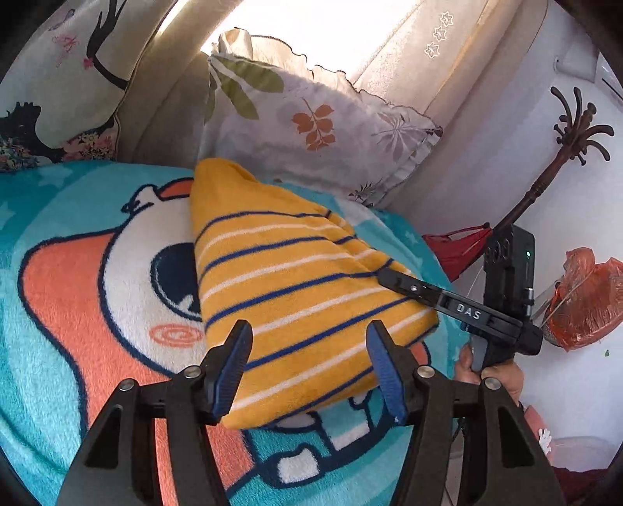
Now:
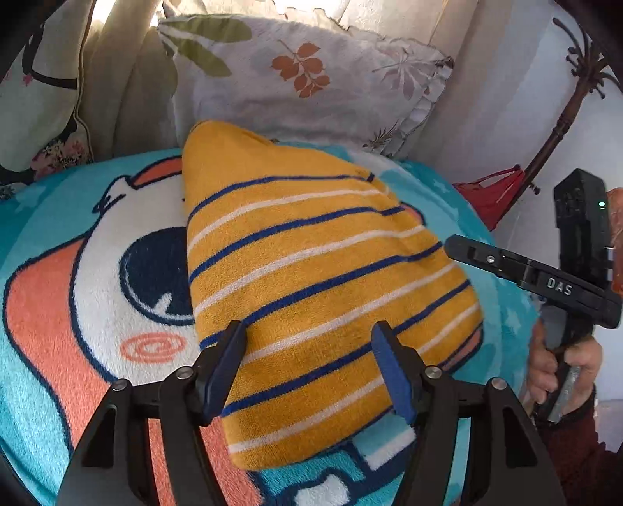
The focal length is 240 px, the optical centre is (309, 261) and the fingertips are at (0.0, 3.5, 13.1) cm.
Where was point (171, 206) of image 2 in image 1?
[187, 223]
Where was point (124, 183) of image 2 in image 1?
[152, 192]
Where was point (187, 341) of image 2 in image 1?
[203, 334]
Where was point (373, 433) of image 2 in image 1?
[336, 422]
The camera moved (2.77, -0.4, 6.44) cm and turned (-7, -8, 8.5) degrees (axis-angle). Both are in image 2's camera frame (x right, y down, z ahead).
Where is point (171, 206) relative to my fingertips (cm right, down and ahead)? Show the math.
Match in image 1: (187, 223)
Lens distortion: too large to triangulate
Depth ≈ 19.8 cm
Right of the camera ≈ -13.2 cm
Down from the camera ≈ -5.3 cm
Offset = (right, down, depth) - fingertips = (-13.2, -5.3, 19.8) - (0.0, 3.5, 13.1) = (-13.2, -8.8, 6.7) cm
If I closed now, would that point be between the fingertips? no
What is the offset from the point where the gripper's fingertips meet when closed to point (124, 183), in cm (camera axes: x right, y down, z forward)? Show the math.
Match in image 1: (152, 192)
Lens distortion: too large to triangulate
Depth ≈ 19.4 cm
Right of the camera ≈ -20.2 cm
Down from the camera ≈ -8.5 cm
Offset = (right, down, depth) - fingertips = (-20.2, -8.5, 19.4) - (0.0, 3.5, 13.1) = (-20.2, -12.0, 6.3) cm
If I closed now, would that point be between the fingertips? no
